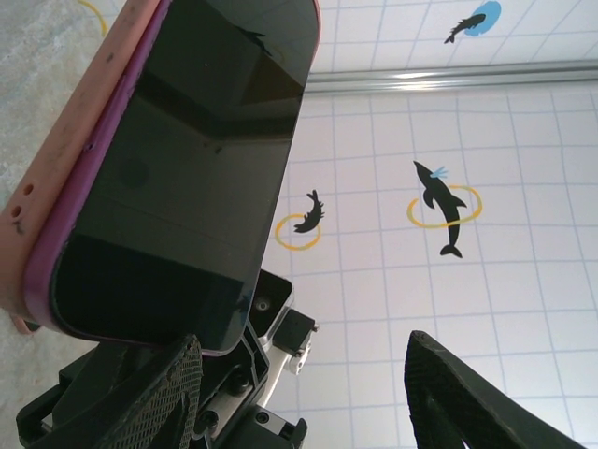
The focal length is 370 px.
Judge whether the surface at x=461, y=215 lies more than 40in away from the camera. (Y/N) N.
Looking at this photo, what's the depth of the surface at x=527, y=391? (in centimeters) 57.5cm.
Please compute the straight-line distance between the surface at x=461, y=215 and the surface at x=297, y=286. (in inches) 12.5in.
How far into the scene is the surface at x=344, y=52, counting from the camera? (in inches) 25.8in.
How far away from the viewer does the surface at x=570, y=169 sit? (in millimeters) 670mm.
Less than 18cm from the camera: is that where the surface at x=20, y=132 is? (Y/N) N.
